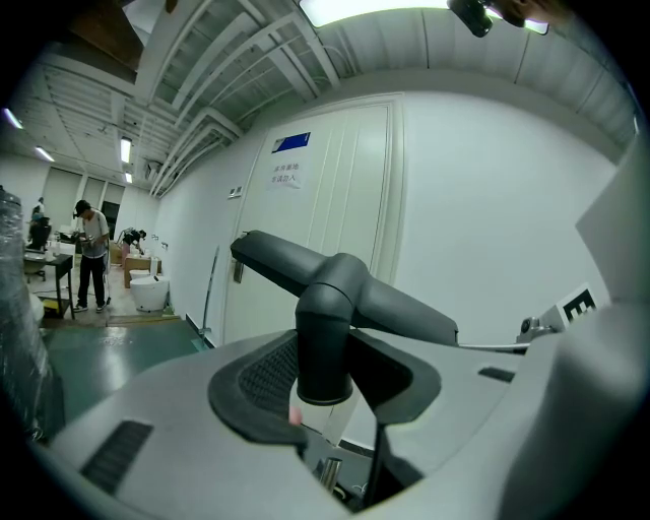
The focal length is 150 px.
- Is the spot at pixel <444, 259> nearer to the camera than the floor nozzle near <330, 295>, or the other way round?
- That's the floor nozzle near <330, 295>.
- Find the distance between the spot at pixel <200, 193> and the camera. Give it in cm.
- Roughly 154.6 cm from the viewpoint.
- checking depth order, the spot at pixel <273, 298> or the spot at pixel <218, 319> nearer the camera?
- The nearer one is the spot at pixel <273, 298>.
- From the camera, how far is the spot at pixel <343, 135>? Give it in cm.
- About 74.8 cm.
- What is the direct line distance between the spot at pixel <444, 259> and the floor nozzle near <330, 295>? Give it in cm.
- Somewhere around 62.3 cm.
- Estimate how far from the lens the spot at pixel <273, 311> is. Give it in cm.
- The spot at pixel <273, 311> sits about 80.8 cm away.
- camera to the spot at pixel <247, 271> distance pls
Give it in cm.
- 91.6 cm or so.
